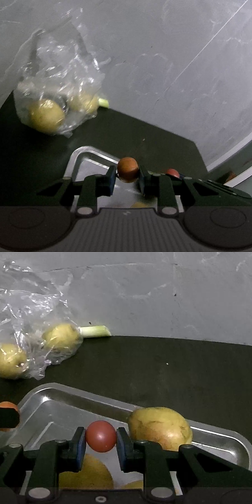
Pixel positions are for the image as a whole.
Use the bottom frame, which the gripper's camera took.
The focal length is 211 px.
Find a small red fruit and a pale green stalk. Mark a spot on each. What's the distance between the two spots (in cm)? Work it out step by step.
Small red fruit: pixel (100, 436), depth ≈ 13.2 cm
Pale green stalk: pixel (95, 331), depth ≈ 38.8 cm
Difference across the image ≈ 13.2 cm
Depth difference = 38.8 − 13.2 = 25.6 cm
Distance = √(difference across the image² + depth difference²) = √(13.2² + 25.6²) = 28.8 cm
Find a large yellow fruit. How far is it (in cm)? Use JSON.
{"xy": [90, 474], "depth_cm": 15.6}
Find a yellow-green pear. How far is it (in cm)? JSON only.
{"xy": [160, 427], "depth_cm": 17.8}
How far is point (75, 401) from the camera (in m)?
0.273
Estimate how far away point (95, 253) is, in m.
0.299
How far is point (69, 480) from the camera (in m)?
0.150
